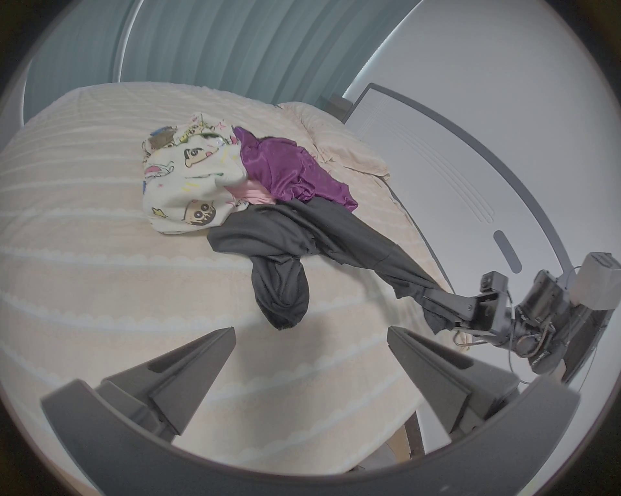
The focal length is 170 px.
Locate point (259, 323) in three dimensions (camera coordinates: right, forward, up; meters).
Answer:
(-0.061, 0.192, -0.093)

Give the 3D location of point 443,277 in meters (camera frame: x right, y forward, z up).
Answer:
(0.483, 0.502, -0.107)

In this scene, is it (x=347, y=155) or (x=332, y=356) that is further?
(x=347, y=155)

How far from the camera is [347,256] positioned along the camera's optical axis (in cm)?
25.8

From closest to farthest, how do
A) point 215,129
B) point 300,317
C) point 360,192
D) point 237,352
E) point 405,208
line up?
point 237,352 → point 300,317 → point 215,129 → point 360,192 → point 405,208

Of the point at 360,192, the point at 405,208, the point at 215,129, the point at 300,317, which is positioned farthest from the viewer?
the point at 405,208

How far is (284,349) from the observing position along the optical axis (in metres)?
0.19

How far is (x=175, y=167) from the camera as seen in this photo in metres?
0.18

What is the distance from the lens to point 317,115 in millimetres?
749

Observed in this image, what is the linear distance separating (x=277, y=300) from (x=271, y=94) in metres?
1.52

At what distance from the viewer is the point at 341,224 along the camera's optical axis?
23.2cm

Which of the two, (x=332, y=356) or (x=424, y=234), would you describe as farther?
(x=424, y=234)

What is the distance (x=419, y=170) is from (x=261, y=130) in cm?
66.6

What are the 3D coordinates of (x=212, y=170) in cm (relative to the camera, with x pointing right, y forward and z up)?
(-12.8, 19.0, 10.2)

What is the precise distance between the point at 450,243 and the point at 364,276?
0.46m

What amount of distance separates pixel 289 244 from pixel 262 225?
0.04 metres

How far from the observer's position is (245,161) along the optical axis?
8.39 inches

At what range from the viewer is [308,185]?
29.4cm

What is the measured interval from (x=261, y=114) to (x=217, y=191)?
2.258 ft

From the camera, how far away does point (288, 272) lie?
0.24 metres

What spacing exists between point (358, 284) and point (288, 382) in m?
0.21

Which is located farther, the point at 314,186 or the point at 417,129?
the point at 417,129

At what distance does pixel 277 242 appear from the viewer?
217 millimetres
